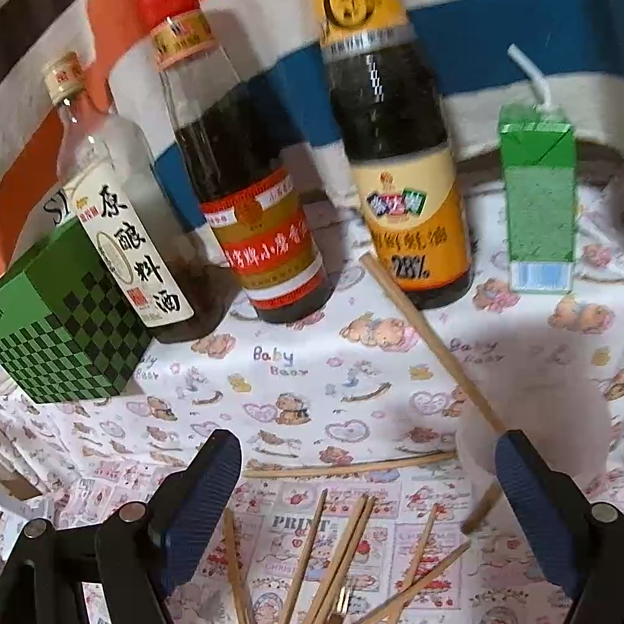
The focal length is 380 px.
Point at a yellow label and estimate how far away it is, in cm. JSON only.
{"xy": [411, 203], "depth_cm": 19.2}
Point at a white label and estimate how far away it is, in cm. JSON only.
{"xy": [108, 217], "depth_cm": 21.3}
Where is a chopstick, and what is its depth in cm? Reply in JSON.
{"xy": [422, 544], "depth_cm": 25.8}
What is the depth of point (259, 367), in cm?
25.9
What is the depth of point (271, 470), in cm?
34.3
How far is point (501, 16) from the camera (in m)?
0.16
